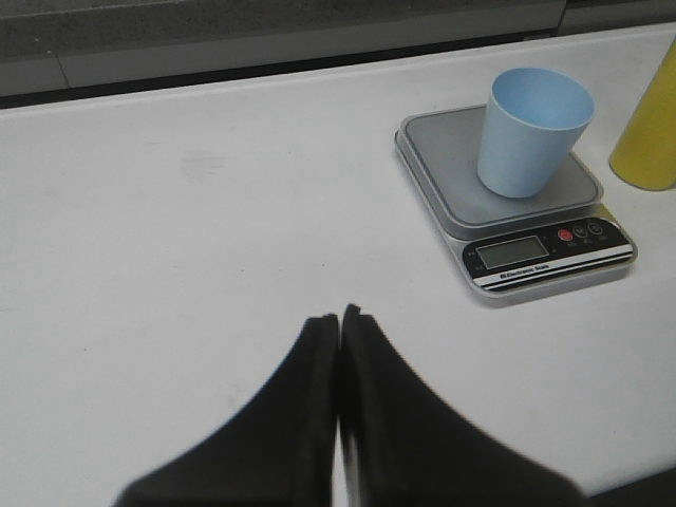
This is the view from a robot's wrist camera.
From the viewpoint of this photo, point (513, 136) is 0.377 meters away.
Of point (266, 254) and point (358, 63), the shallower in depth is point (266, 254).
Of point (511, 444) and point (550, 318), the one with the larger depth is point (550, 318).
